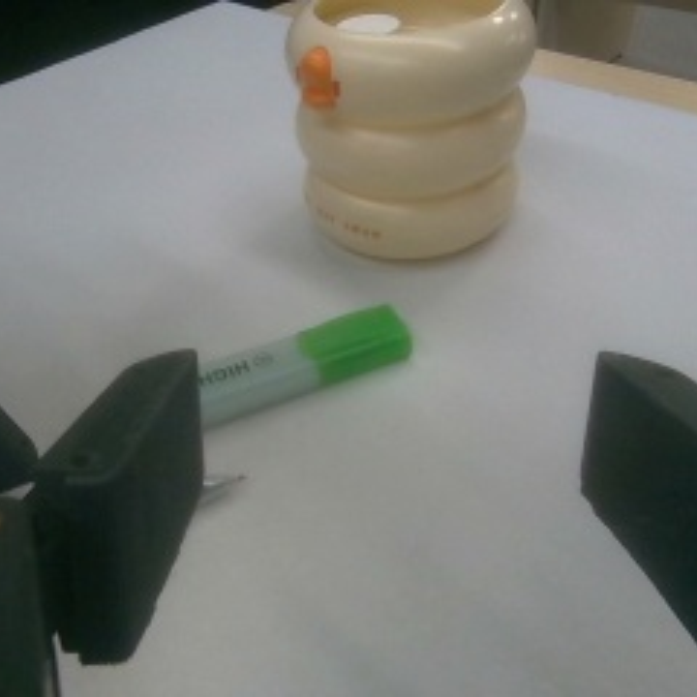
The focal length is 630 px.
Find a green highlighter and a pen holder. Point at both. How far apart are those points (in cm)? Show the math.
Green highlighter: at (361, 341), depth ≈ 24.0 cm
Pen holder: at (408, 65), depth ≈ 22.7 cm
Gap in the image plane ≈ 10.1 cm
Depth gap = 24.0 - 22.7 = 1.3 cm
Distance = sqrt(gap in the image plane^2 + depth gap^2) = sqrt(10.1^2 + 1.3^2) = 10.2 cm
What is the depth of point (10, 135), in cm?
42.2
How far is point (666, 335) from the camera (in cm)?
24.8
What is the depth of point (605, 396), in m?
0.094
